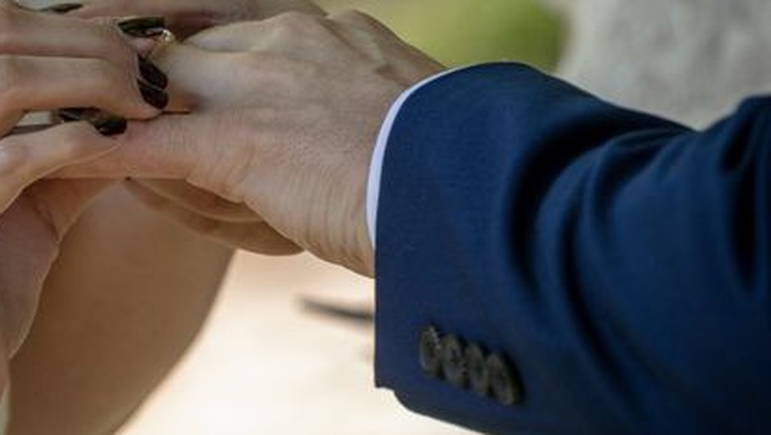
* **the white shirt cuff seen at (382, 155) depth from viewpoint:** 98 cm.
